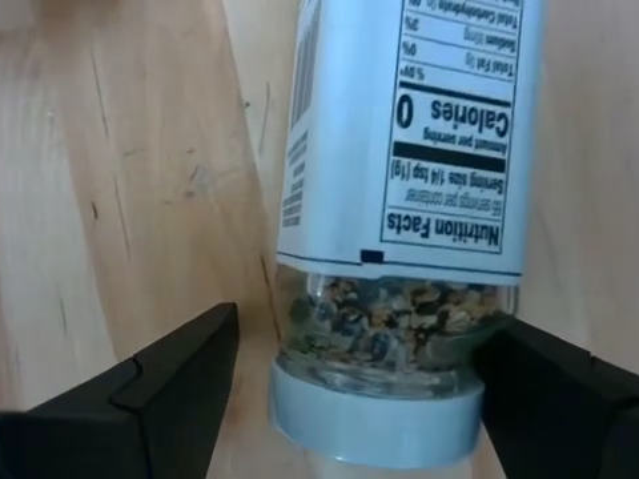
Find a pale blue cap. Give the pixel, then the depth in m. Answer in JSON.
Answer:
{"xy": [377, 429], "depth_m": 0.071}

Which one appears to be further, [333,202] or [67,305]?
[67,305]

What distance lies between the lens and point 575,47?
130 mm

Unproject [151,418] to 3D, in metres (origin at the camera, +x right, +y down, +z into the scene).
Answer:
(-0.024, 0.026, 0.061)

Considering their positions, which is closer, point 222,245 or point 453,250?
point 453,250

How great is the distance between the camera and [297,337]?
78 millimetres

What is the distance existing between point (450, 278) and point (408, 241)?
1.0 cm

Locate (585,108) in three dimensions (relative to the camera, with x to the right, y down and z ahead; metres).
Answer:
(0.080, -0.039, 0.131)

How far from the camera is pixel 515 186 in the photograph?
0.253 ft

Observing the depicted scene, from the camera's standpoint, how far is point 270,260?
0.359 feet

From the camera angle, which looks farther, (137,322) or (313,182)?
(137,322)

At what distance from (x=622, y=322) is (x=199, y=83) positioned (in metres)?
0.143

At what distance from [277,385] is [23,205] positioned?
71mm

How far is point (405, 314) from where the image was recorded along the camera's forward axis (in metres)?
0.074

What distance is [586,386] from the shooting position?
6.4 centimetres

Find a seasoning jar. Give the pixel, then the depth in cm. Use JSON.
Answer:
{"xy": [410, 174], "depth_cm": 7.3}

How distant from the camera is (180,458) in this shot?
7.1 centimetres

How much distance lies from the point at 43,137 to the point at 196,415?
7.2 cm

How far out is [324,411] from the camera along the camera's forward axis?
0.073 m
